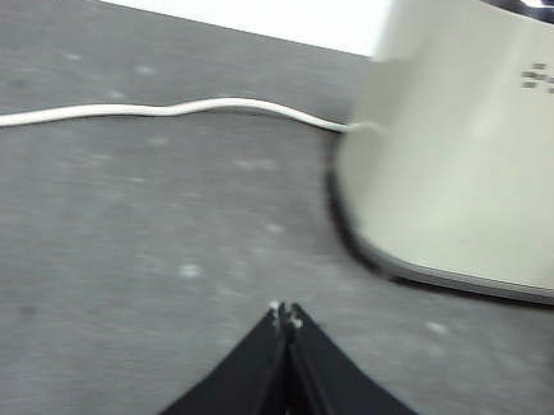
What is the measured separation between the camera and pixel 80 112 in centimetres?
44.1

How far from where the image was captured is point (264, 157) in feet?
1.503

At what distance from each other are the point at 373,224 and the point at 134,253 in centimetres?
14.0

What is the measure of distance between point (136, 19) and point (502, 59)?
494 millimetres

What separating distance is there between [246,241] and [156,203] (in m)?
0.064

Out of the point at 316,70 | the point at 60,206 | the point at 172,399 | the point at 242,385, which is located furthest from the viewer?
the point at 316,70

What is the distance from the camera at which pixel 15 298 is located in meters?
0.279

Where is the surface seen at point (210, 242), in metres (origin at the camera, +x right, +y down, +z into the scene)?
(-0.040, 0.021, 0.350)

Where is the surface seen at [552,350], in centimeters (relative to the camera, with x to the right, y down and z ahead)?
(16.2, 8.4, 34.0)

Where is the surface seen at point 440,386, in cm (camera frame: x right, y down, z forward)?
(8.3, 9.1, 29.4)

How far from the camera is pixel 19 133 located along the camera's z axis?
1.323ft

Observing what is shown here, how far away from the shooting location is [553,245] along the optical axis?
0.330m

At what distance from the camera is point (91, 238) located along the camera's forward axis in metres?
0.328

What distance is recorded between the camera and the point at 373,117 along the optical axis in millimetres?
354

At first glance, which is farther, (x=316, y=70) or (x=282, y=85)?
(x=316, y=70)

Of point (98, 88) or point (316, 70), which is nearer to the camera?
point (98, 88)

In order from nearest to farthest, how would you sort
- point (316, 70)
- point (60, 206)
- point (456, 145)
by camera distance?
point (456, 145) → point (60, 206) → point (316, 70)

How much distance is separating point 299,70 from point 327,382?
0.587 meters

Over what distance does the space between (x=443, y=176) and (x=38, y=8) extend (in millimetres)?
500

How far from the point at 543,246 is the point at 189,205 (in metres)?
0.216

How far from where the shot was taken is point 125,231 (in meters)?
0.340

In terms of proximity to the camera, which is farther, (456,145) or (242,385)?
(456,145)

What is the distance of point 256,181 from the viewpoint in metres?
0.424
